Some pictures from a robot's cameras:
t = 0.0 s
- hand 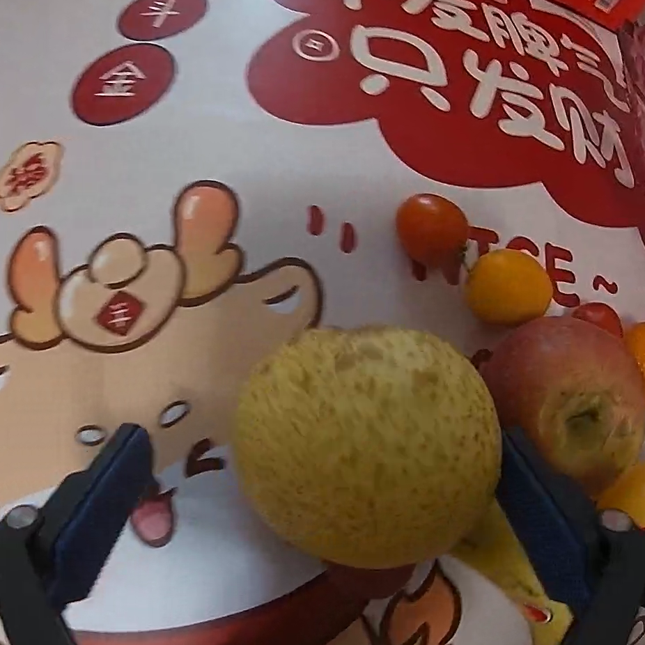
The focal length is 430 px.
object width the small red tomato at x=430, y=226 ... 1.1 in.
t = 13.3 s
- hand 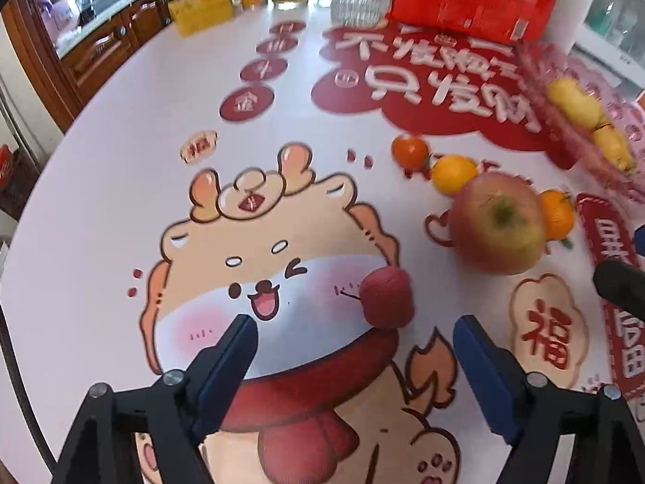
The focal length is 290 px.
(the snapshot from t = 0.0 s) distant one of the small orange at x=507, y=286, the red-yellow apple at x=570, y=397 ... The small orange.
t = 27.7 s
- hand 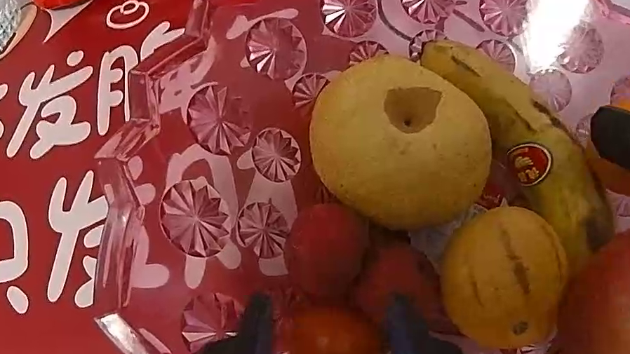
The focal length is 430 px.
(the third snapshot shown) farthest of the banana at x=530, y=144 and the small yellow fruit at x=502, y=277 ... The banana.
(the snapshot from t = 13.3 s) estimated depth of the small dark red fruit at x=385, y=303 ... 5.6 in.
